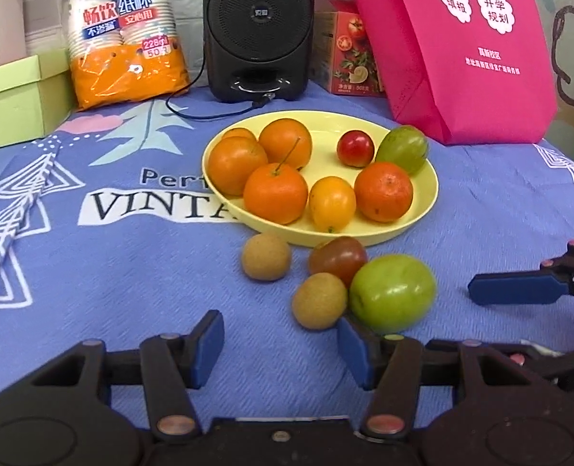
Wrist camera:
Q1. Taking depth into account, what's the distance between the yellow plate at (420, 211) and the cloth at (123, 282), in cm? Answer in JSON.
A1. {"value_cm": 19.9}

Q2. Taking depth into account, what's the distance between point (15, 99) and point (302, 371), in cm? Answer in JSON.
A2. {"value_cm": 38.4}

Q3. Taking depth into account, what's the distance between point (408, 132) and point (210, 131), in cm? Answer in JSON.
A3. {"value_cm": 18.5}

